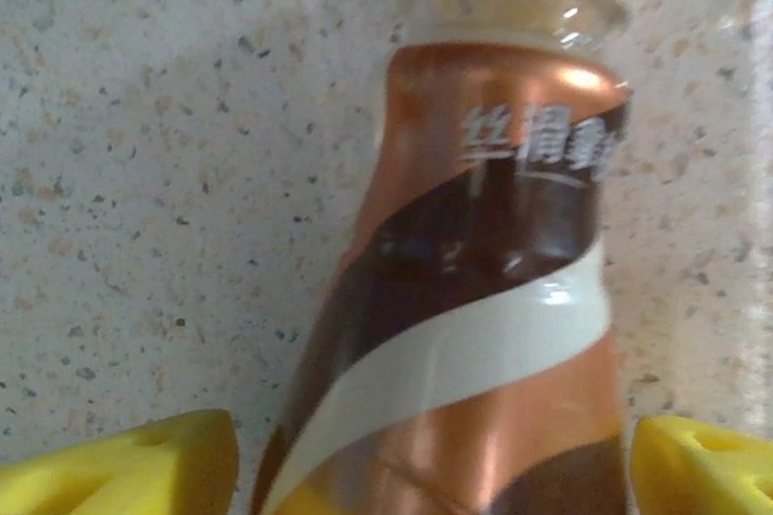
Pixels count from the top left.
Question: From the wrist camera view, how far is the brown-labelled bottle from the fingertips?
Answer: 3.3 cm

